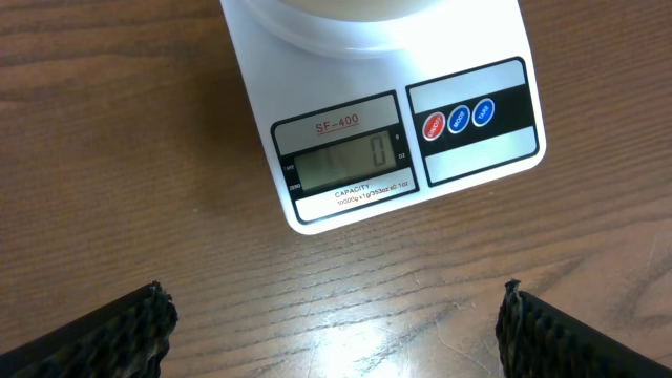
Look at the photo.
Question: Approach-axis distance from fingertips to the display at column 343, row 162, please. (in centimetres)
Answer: 9.7

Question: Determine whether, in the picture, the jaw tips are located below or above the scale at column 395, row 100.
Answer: below

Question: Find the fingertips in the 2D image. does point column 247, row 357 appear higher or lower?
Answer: lower

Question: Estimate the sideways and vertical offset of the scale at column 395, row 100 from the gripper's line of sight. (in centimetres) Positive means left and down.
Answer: [-3.0, -3.5]

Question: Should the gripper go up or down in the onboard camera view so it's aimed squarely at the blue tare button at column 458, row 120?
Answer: up

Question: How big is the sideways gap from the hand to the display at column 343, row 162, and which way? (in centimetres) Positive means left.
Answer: -0.3

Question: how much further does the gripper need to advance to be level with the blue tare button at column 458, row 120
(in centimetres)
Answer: 11.1

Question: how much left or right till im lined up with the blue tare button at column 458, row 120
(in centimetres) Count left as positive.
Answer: -6.5

